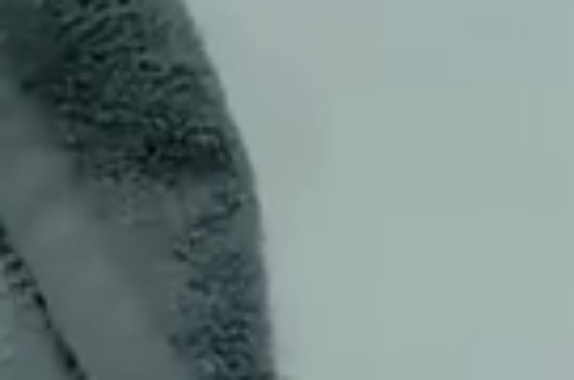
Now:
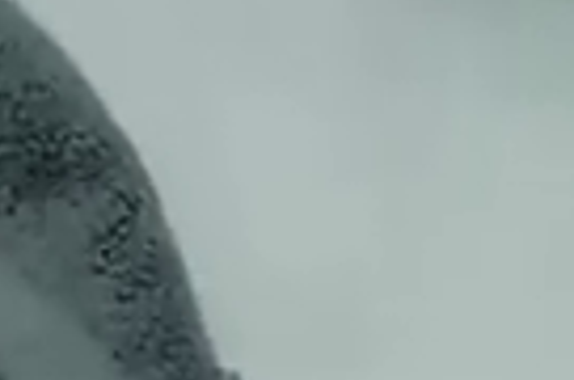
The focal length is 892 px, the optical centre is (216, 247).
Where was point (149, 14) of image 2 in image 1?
out of view
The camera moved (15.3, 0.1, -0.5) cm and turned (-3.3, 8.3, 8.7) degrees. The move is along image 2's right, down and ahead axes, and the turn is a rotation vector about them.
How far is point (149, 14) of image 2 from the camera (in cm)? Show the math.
Match in image 1: out of view, so can't triangulate
Estimated depth: about 21.0 cm
